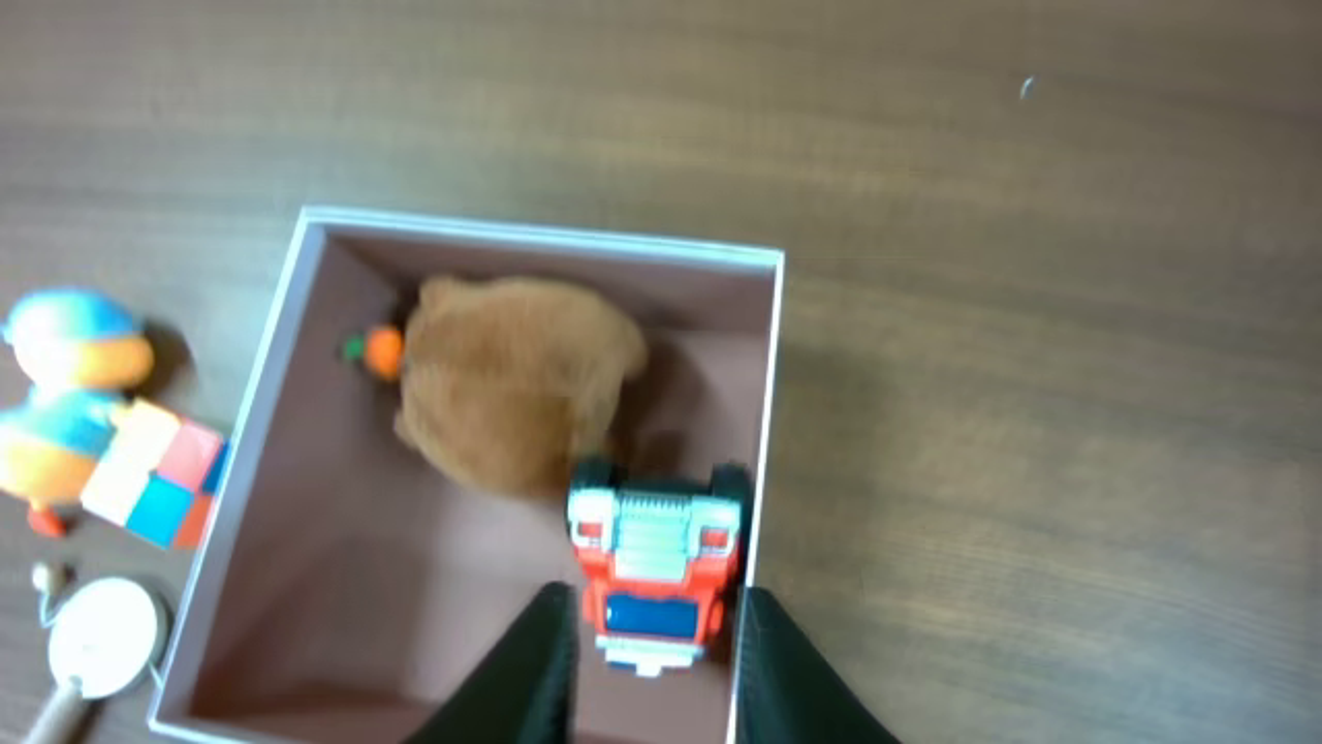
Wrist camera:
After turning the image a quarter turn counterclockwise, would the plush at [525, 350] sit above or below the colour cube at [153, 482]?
above
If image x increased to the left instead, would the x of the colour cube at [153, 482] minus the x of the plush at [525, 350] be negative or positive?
positive
